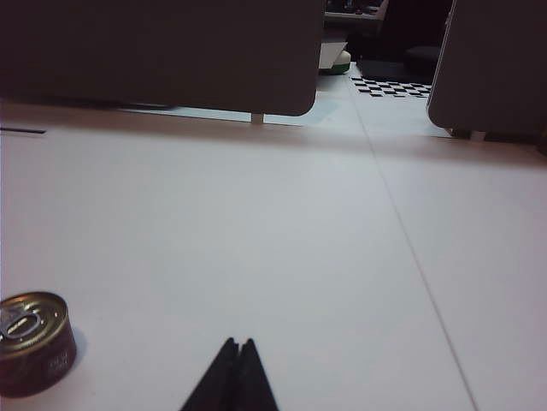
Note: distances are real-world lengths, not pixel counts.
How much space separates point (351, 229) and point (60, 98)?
639mm

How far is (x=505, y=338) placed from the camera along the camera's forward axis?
0.304 meters

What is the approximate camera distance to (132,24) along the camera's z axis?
627mm

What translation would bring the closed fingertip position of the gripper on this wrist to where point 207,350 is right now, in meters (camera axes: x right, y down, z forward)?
(-0.041, 0.066, 0.180)

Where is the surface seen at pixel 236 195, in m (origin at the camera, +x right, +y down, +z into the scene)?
(-0.051, -0.011, 0.474)

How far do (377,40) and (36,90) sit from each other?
8.287 ft

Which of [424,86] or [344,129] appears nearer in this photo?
[344,129]

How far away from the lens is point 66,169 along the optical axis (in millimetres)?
505

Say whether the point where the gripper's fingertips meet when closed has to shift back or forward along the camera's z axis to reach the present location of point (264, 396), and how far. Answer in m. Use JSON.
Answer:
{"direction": "back", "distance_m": 0.017}

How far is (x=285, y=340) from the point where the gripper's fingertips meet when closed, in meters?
0.204

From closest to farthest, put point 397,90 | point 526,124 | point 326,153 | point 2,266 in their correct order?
point 2,266 → point 326,153 → point 526,124 → point 397,90

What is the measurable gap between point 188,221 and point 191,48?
0.358 m

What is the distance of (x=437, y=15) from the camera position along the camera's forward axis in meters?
2.507

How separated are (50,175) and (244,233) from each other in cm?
27.0

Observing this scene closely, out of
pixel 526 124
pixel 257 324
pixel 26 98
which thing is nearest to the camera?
pixel 257 324

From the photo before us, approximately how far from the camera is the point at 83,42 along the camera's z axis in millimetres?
647

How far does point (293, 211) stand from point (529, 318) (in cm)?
24.6

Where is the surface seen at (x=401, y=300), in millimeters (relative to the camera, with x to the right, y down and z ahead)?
(105, 82, 332)

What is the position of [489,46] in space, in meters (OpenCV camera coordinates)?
(0.334, -0.249, 0.617)

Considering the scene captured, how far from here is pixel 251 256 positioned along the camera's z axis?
0.373 meters

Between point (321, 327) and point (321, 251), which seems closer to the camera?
point (321, 327)

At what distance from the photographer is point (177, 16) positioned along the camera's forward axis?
617mm

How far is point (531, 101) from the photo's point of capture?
2.159ft

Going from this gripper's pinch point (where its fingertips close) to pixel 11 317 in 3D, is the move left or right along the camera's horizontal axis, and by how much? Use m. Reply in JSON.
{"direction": "left", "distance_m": 0.160}

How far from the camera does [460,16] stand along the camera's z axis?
0.600 metres

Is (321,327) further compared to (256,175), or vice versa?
(256,175)

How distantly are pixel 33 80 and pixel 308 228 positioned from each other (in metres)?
0.589
